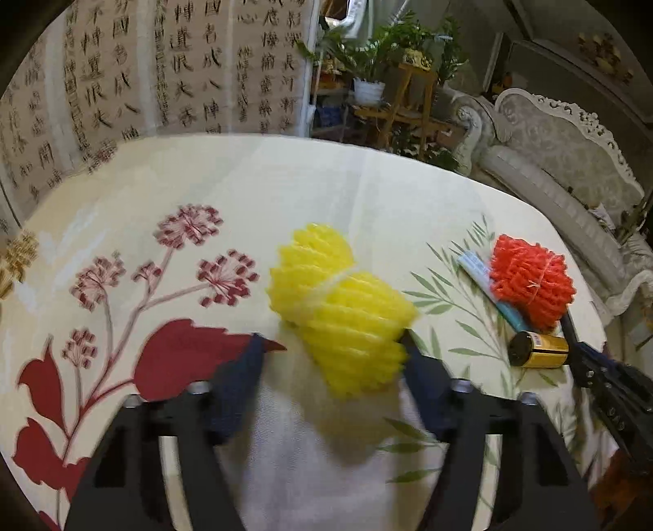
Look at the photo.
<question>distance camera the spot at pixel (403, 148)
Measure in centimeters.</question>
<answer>125.9 centimeters</answer>
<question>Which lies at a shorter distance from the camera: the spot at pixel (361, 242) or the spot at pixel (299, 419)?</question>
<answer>the spot at pixel (299, 419)</answer>
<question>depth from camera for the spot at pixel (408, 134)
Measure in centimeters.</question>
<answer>118.3 centimeters</answer>
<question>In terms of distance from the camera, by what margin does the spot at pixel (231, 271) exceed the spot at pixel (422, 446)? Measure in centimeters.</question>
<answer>5.3 centimeters</answer>
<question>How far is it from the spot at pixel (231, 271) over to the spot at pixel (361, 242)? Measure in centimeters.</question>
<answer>9.4 centimeters</answer>
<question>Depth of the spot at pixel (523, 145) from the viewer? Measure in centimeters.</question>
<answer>134.8 centimeters</answer>
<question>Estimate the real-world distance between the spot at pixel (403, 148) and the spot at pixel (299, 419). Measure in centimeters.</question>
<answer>146.3 centimeters</answer>
